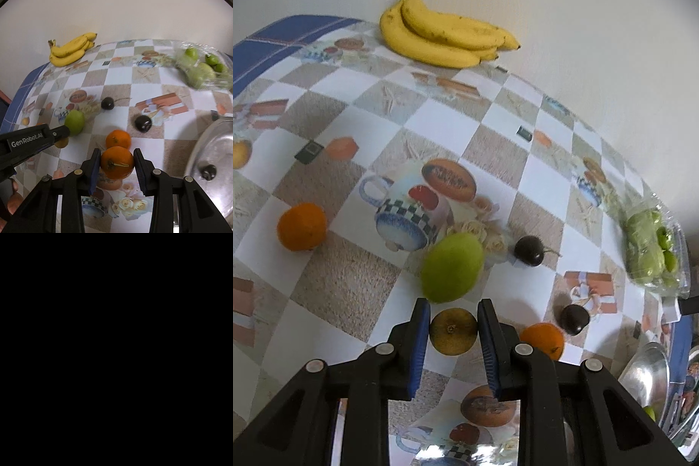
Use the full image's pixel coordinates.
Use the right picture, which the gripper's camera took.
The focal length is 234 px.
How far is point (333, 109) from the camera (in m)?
0.191
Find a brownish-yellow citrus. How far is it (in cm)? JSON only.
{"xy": [453, 331], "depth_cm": 11.2}
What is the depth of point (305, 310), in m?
0.139
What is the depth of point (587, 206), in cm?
25.9
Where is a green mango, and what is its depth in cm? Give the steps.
Position in the image: (451, 266)
Opposite edges: (421, 289), (483, 246)
Size in the image = √((483 − 421)² + (289 − 246)²) = 75 px
Real size ≈ 5.1 cm
Distance from the camera = focal length × real size ÷ size in the image = 234 × 5.1 ÷ 75 = 15.9 cm
